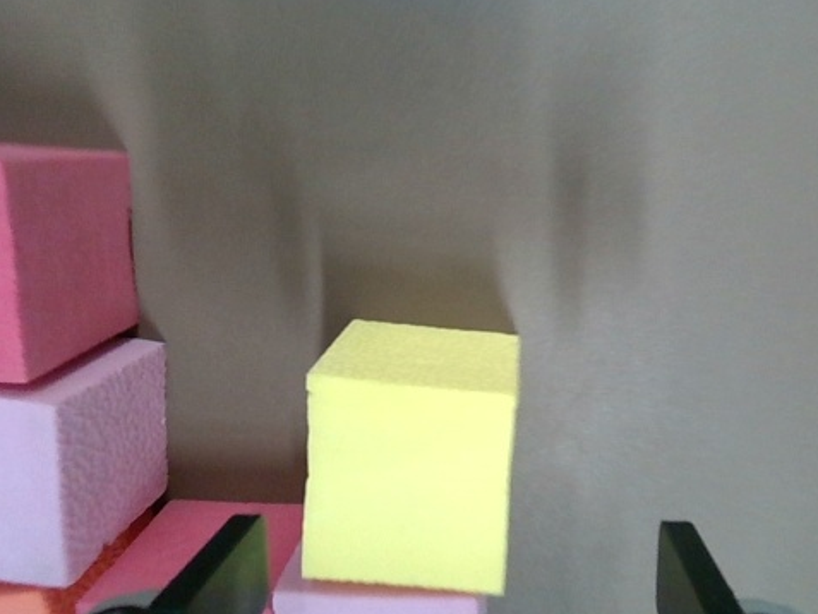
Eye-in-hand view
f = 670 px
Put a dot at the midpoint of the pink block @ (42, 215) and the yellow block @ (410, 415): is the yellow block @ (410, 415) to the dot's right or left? Right.
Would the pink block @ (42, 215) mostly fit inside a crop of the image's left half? Yes.
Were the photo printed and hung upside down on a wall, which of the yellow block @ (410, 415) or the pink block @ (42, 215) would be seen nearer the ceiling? The yellow block.
